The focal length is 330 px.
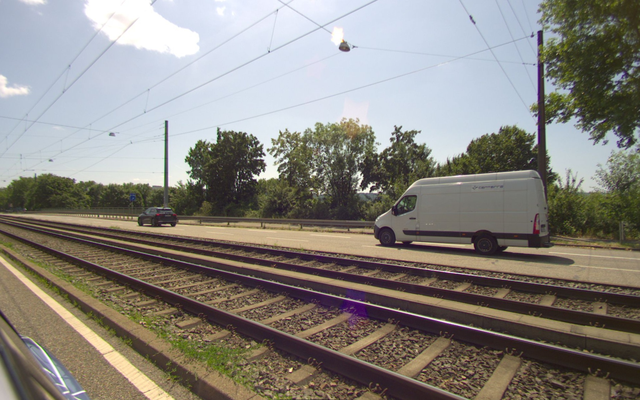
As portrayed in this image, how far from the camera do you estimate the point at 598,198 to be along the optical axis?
30.2ft

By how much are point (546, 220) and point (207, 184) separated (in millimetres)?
34368

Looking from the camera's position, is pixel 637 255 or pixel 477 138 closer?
pixel 637 255

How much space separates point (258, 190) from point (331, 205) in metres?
10.5

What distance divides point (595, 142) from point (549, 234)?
589 inches

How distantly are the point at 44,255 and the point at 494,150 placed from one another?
3733 cm

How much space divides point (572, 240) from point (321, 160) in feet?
78.1

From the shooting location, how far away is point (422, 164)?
29.9m

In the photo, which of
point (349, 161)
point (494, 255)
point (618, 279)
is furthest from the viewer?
point (349, 161)

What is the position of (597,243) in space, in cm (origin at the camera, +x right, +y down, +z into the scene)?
(778, 119, 915)

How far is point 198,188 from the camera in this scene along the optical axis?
4693 centimetres

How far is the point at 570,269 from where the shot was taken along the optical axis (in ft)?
27.3

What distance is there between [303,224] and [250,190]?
52.9 feet

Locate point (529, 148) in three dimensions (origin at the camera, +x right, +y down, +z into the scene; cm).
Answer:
(2317, -525, 3586)

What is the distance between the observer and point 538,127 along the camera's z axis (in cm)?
1939

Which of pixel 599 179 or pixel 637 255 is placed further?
pixel 637 255

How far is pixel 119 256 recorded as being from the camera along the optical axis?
34.3 feet

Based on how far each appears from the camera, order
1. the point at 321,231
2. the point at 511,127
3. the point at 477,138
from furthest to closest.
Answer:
the point at 511,127 → the point at 477,138 → the point at 321,231

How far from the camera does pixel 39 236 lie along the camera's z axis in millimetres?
18461

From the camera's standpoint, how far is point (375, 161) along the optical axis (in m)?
28.9

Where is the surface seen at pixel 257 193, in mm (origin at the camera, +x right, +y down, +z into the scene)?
(-6909, -657, 39778)

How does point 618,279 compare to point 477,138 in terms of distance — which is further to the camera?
point 477,138

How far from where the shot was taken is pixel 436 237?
39.8 feet
